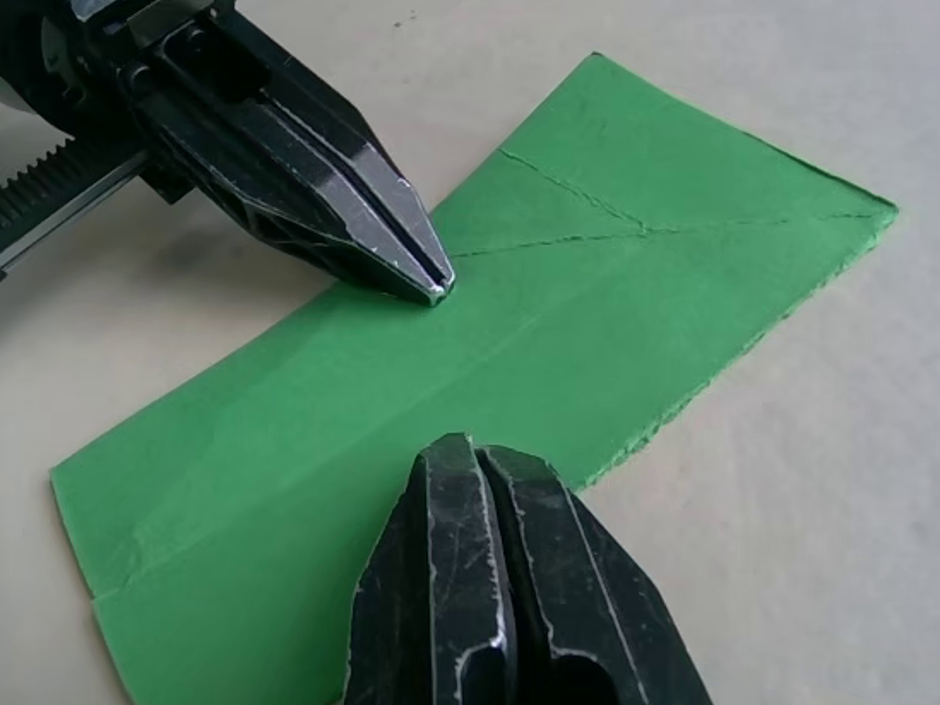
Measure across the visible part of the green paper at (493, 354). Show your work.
True span: about 14.9 cm
Endpoints: (109, 650), (766, 145)
Span in pixels = sqrt((766 - 109)^2 + (650 - 145)^2) = 829 px
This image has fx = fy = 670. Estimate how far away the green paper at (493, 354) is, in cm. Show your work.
Depth = focal length * true span / span in pixels = 670 * 14.9 / 829 = 12.0 cm
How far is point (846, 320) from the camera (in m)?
0.107
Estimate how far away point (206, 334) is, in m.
0.146
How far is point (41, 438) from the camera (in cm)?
14.1
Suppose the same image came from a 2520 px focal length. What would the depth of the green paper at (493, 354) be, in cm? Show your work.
Depth = focal length * true span / span in pixels = 2520 * 14.9 / 829 = 45.3 cm
